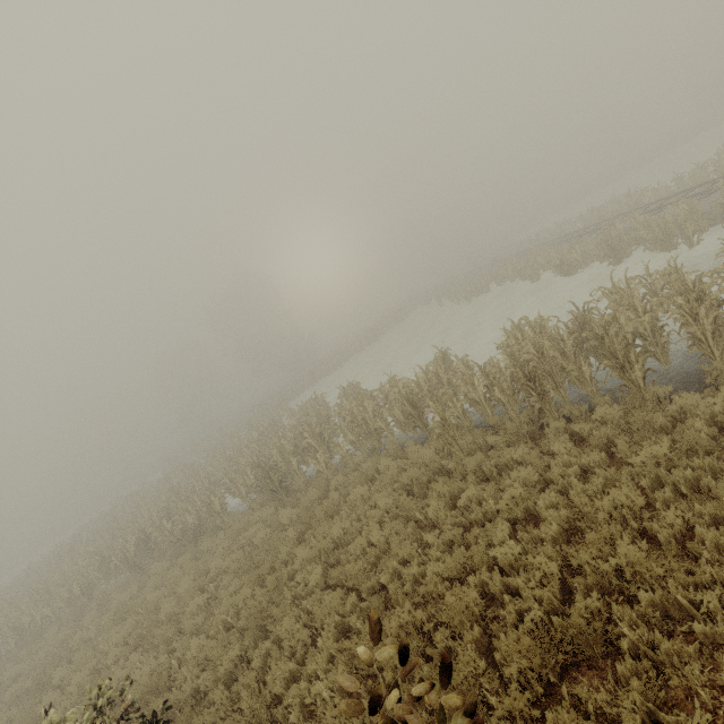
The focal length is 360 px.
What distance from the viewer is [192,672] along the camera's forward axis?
770cm

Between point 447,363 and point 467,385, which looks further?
point 447,363

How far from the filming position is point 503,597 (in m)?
5.36

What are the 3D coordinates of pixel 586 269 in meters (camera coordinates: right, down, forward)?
(12.08, -4.96, 19.47)

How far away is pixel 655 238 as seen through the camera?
48.3ft

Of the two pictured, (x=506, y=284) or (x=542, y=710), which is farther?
(x=506, y=284)

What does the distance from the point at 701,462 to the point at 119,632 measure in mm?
16151

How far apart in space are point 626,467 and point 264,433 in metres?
17.8

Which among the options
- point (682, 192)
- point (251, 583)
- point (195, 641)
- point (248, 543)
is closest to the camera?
point (195, 641)

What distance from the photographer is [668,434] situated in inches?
254

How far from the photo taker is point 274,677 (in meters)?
6.25

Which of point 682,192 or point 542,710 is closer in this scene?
point 542,710

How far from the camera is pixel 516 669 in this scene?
418 cm

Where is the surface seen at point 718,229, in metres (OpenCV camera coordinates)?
(13.74, -5.12, 13.94)

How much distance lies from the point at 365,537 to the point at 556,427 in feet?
16.4

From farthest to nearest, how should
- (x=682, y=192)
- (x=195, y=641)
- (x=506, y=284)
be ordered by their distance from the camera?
(x=506, y=284) > (x=682, y=192) > (x=195, y=641)

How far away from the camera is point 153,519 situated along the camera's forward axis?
1875 cm

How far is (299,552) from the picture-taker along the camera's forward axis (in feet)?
30.5

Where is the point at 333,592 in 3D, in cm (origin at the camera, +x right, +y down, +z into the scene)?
(-58, 462, 726)

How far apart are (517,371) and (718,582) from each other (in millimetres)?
6791

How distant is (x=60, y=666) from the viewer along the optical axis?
1159 cm
